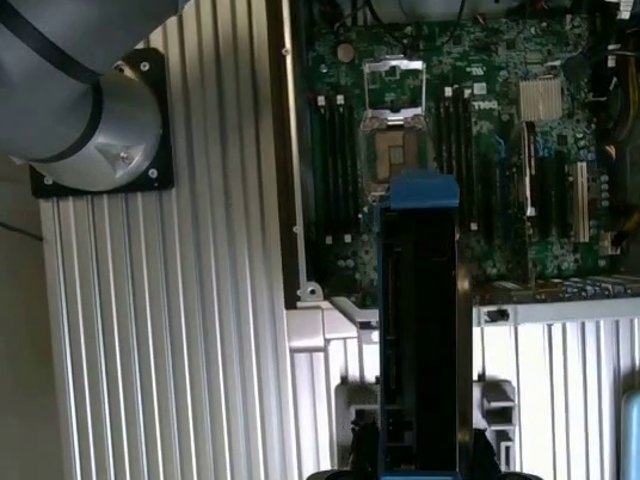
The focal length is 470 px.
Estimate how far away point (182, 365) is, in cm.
54.0
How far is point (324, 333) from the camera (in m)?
0.370
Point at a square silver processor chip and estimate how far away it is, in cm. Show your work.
Position in the image: (540, 93)
Edge pixels: (540, 79), (540, 121)
Span in the image = 121 - 79 = 42 px
Actual span ≈ 4.5 cm
Distance from the camera = focal length * actual span / span in the image = 470 * 4.5 / 42 = 50.4 cm
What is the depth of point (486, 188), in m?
0.510
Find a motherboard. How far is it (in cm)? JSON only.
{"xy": [505, 125], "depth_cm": 51.3}
